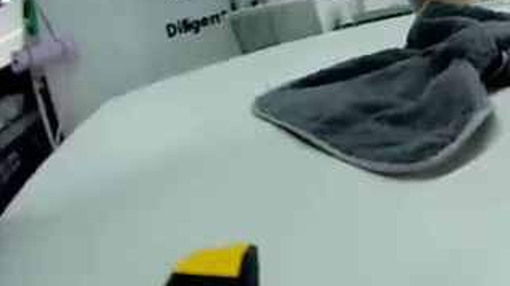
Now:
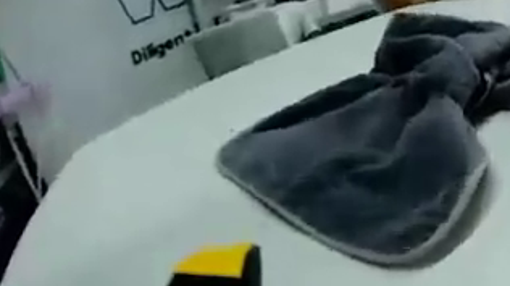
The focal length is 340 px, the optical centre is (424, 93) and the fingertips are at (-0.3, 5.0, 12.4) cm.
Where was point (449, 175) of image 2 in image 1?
[459, 111]
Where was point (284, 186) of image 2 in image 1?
[317, 120]
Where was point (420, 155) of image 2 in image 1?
[437, 100]
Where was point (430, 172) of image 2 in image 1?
[444, 110]
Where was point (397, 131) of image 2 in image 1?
[421, 88]
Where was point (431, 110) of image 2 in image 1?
[451, 70]
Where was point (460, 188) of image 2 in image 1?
[467, 120]
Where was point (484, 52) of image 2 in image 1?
[504, 34]
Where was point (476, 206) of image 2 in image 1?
[480, 139]
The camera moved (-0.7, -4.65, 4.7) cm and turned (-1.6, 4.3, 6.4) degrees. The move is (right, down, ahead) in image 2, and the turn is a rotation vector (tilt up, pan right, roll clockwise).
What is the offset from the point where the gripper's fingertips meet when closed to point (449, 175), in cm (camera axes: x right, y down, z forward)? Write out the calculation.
In image 1: (459, 111)
Lens distortion: small
Corrected for the turn = (459, 111) rotated by (1.6, -4.3, -6.4) degrees = (435, 99)
Disparity in y = 99 - 175 = -76 px
Pixels from centre = 99 - 93 = 6 px
Depth = (focal length * move down - pixels from centre * move ahead) / disparity = (340 * (-4.65) - 6 * 4.7) / (-76) = (-1581 - 28.2) / (-76) = -1609.2 / (-76) = 21.2 cm
Right of the camera = (x - centre x) * depth / focal length = (449 - 424) * 21.2 / 340 = 1.6 cm
Down from the camera = (y - centre y) * depth / focal length = (175 - 93) * 21.2 / 340 = 5.1 cm
Offset = (right, down, depth) - fingertips = (1.6, 5.1, 21.2) - (-0.3, 5.0, 12.4) = (1.9, 0.1, 8.8) cm
If I closed now, would that point be between the fingertips? no
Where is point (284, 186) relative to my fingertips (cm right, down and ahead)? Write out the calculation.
In image 1: (317, 120)
Lens distortion: too large to triangulate
Depth ~ 26.0 cm
Right of the camera ~ -11.7 cm
Down from the camera ~ 7.8 cm
Offset = (right, down, depth) - fingertips = (-11.7, 7.8, 26.0) - (-0.3, 5.0, 12.4) = (-11.4, 2.8, 13.6) cm
If I closed now, would that point be between the fingertips? no
